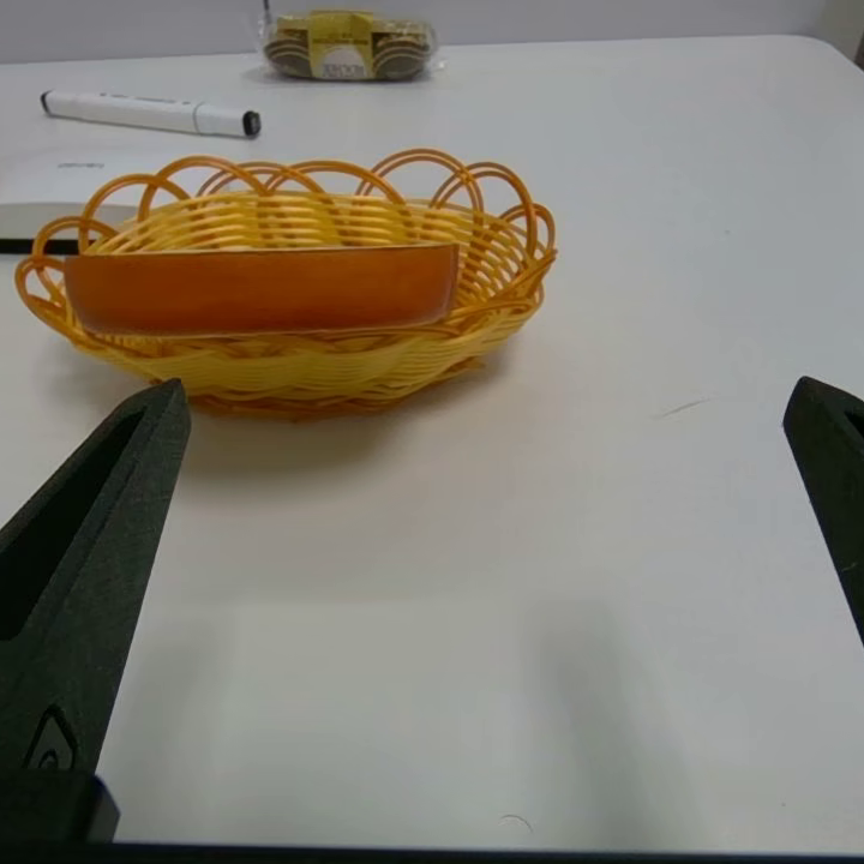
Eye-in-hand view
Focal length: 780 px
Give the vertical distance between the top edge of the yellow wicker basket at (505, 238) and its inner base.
5.3cm.
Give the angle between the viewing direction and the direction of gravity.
47°.
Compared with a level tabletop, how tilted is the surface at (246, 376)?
57°.
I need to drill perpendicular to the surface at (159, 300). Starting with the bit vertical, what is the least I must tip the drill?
65°.
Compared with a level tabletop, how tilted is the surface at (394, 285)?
70°.
